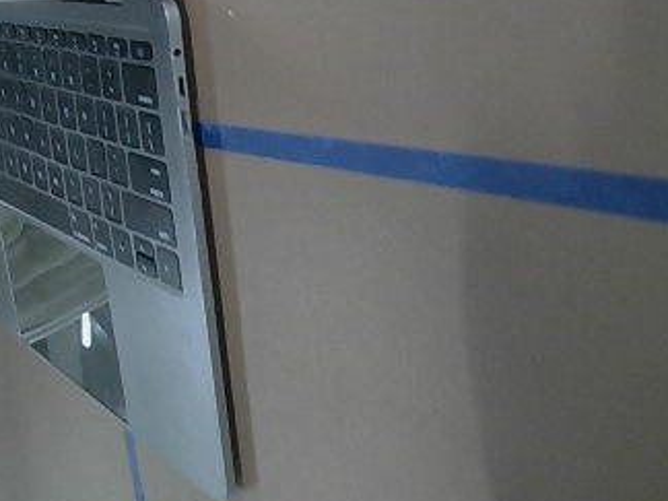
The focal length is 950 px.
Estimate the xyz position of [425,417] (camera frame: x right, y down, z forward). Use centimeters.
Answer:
(2.8, 5.1, 29.7)

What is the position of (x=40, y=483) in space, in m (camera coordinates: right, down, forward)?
(-0.197, 0.156, 0.632)

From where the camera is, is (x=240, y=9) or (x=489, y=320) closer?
(x=489, y=320)

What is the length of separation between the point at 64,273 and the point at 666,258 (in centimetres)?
33.9

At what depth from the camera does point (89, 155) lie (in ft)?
1.36

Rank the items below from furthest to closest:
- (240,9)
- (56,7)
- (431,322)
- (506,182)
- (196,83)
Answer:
(56,7)
(196,83)
(240,9)
(431,322)
(506,182)

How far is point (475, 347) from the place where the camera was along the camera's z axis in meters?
0.27

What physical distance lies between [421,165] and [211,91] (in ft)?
0.35

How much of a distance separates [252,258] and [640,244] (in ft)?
0.54

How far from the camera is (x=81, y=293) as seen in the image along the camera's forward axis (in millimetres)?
471

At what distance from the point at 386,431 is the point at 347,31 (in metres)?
0.13

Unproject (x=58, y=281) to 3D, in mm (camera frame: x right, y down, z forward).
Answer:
(-146, 17, 495)

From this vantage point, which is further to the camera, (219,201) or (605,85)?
(219,201)

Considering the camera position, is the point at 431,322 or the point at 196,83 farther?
the point at 196,83

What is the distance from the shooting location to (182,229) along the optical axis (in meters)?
0.37

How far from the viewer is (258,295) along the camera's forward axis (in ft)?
1.16

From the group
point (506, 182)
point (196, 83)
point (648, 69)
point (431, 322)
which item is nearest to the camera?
point (648, 69)

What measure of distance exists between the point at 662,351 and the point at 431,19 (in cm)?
9.9

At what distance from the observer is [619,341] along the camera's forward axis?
23.3 centimetres

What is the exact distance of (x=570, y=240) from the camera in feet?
0.77

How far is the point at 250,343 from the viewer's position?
36.8 cm

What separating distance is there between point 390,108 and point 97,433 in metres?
0.32

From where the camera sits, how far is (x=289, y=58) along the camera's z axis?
0.985 feet
